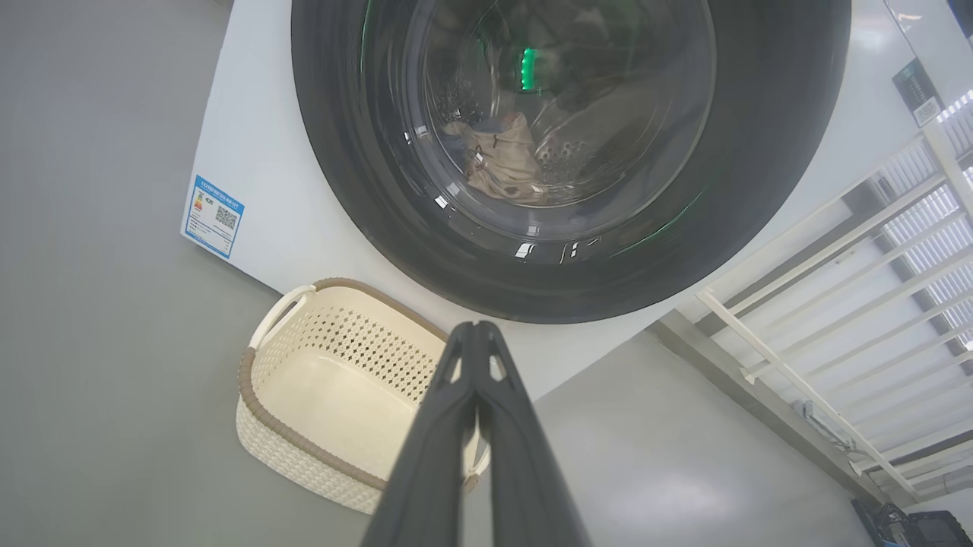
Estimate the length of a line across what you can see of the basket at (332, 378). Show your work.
Real span ≈ 24.7 cm
Opposite edges: (288, 478), (373, 289)
Span in the image = √((373 − 288)² + (478 − 289)²) = 207 px
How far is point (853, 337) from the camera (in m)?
1.606
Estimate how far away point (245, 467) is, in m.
0.415
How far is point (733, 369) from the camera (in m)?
1.701
